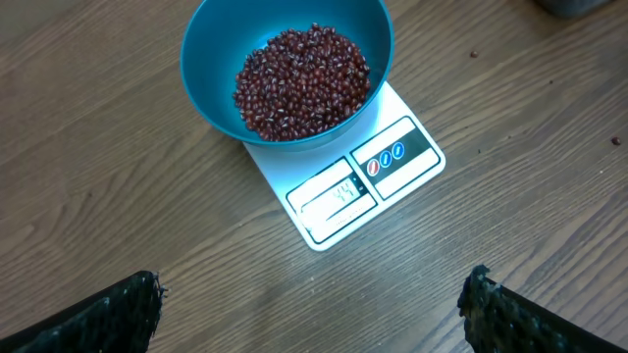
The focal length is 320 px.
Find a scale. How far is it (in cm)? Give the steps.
Location: (337, 181)
Endpoints: (280, 200), (414, 115)
Span in the image = sqrt((414 - 280)^2 + (200 - 115)^2) = 159 px
Physical span: about 15.2 cm
Depth = focal length * physical span / span in the image = 320 * 15.2 / 159 = 30.6 cm
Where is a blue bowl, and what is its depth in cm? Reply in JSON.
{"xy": [232, 25], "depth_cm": 29.3}
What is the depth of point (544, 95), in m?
0.32
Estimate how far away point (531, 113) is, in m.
0.32
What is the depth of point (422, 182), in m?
0.30
